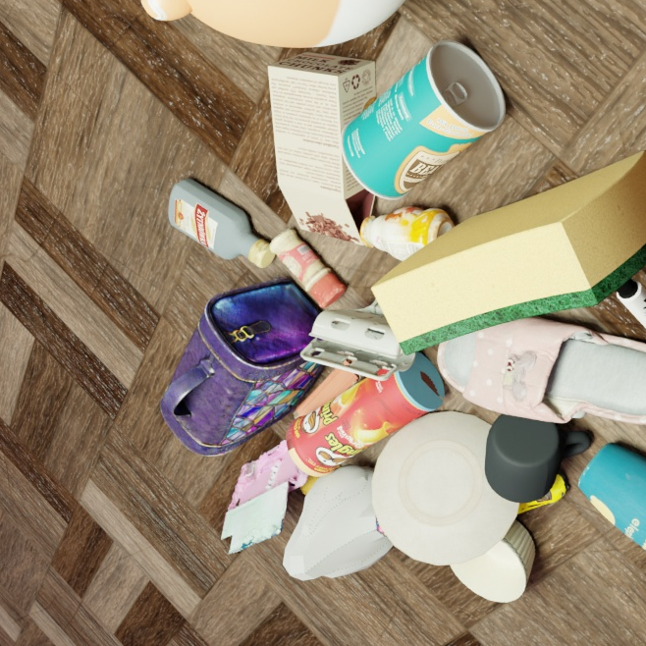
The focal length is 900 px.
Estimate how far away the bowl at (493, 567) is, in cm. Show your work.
Edge pixels: (462, 584), (531, 535)
True size across the view: about 10.9 cm
Apparent size = sqrt((531 - 462)^2 + (584 - 535)^2) = 85 px
Distance from the camera = focal length * true size / apparent size = 900 * 10.9 / 85 = 115.4 cm
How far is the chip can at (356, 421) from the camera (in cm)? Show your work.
Edge pixels: (291, 457), (438, 372)
True size across the view: about 21.8 cm
Apparent size = sqrt((438 - 291)^2 + (457 - 372)^2) = 170 px
Distance from the camera = focal length * true size / apparent size = 900 * 21.8 / 170 = 115.4 cm
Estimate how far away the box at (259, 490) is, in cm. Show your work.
Edge pixels: (286, 443), (229, 553)
True size across the view: about 18.3 cm
Apparent size = sqrt((286 - 229)^2 + (553 - 443)^2) = 124 px
Distance from the camera = focal length * true size / apparent size = 900 * 18.3 / 124 = 132.8 cm
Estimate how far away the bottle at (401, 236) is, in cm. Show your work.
Edge pixels: (365, 243), (452, 219)
True size across the view: about 10.3 cm
Apparent size = sqrt((452 - 365)^2 + (243 - 219)^2) = 90 px
Distance from the camera = focal length * true size / apparent size = 900 * 10.3 / 90 = 103.0 cm
